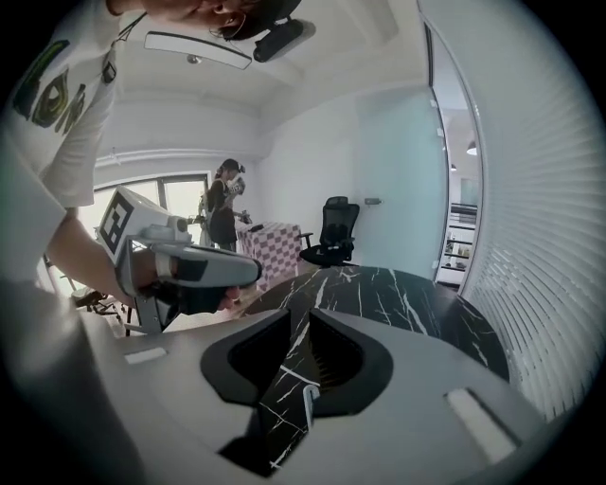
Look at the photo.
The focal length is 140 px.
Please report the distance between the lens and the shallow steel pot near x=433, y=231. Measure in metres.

not found

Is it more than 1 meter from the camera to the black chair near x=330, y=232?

yes

